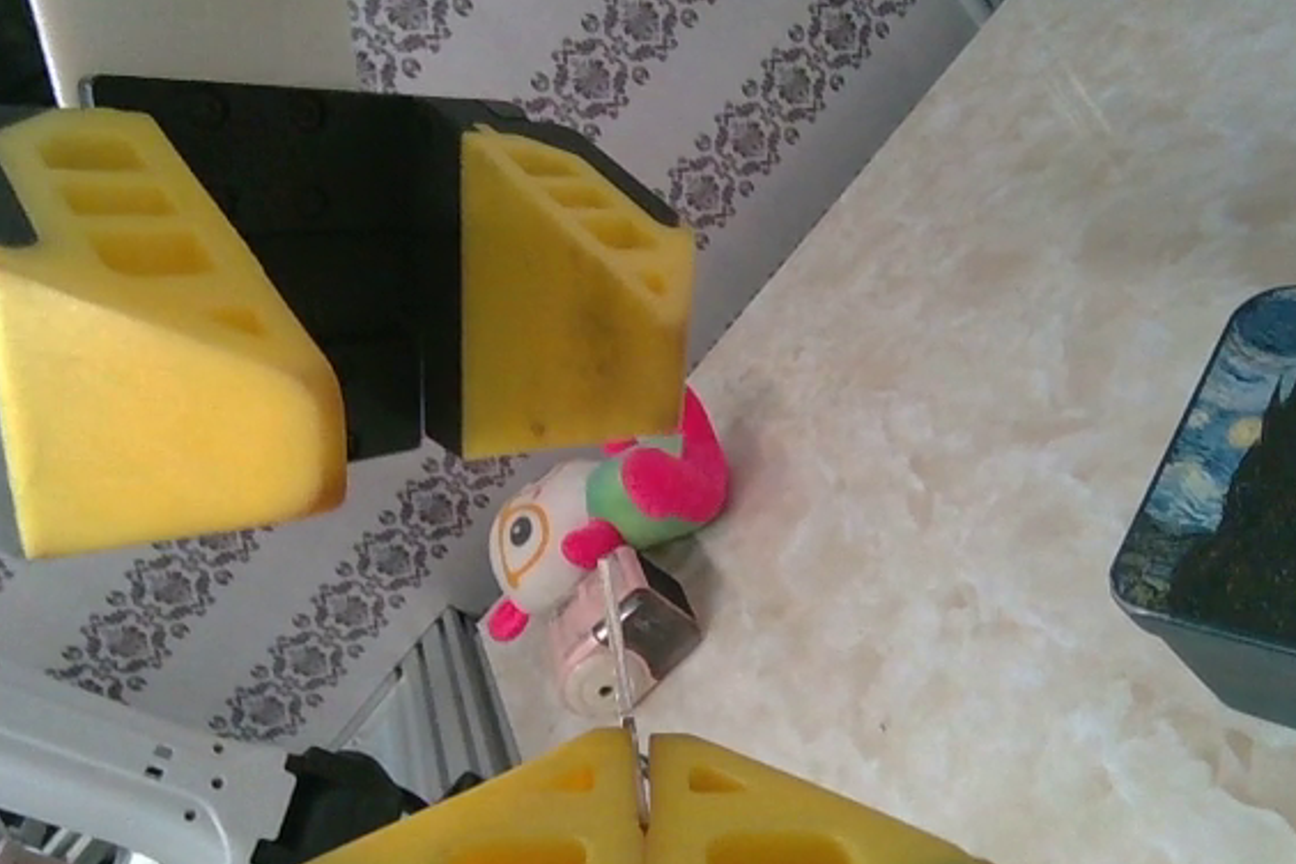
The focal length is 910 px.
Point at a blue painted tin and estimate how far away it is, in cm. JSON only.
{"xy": [1253, 488], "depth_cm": 27.2}
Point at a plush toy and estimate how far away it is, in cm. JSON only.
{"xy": [587, 518], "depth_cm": 59.7}
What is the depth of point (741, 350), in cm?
71.1
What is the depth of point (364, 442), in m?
0.17
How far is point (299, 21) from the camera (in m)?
0.15
